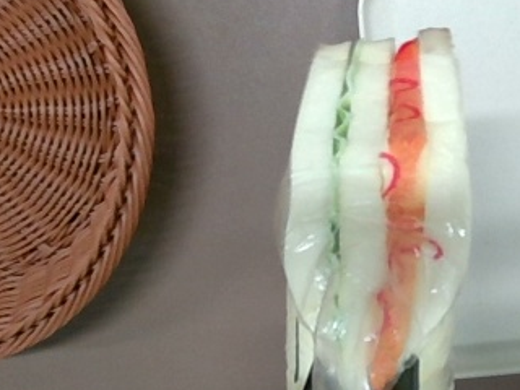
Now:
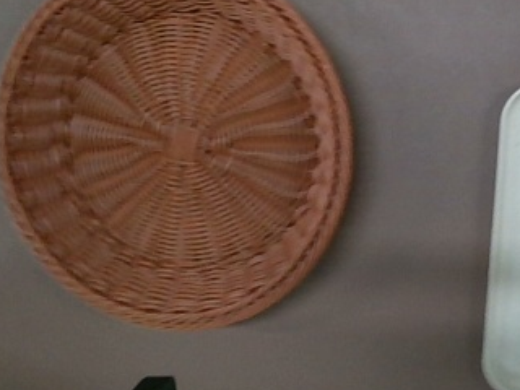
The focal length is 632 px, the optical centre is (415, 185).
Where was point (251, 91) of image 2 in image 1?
[8, 24]
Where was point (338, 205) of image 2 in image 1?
[143, 159]
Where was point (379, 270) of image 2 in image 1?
[234, 242]
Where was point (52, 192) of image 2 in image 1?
out of view
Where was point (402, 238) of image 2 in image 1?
[257, 194]
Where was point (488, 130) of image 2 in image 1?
[346, 33]
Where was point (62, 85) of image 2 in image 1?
out of view
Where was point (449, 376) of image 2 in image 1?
hidden
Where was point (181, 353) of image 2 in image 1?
out of view
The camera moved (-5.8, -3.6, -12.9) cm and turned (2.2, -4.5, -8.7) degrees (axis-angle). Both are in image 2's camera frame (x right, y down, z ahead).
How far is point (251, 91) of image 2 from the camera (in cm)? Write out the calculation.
Same point in image 1: (8, 24)
Lens distortion: small
With the camera's turn undone = (8, 24) rotated by (-2.2, 4.5, 8.7) degrees = (104, 3)
Disparity in x = 104 - 251 = -147 px
Pixels from centre = 104 - 415 = -311 px
Depth = (focal length * move right - pixels from centre * move ahead) / disparity = (632 * (-5.8) - (-311) * (-12.9)) / (-147) = (-3665.6 - 4011.9) / (-147) = -7677.5 / (-147) = 52.2 cm
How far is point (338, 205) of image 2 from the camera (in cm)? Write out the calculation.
Same point in image 1: (143, 159)
Lens distortion: small
With the camera's turn undone = (143, 159) rotated by (-2.2, 4.5, 8.7) degrees = (205, 148)
Disparity in x = 205 - 338 = -133 px
Pixels from centre = 205 - 415 = -210 px
Depth = (focal length * move right - pixels from centre * move ahead) / disparity = (632 * (-5.8) - (-210) * (-12.9)) / (-133) = (-3665.6 - 2709) / (-133) = -6374.6 / (-133) = 47.9 cm
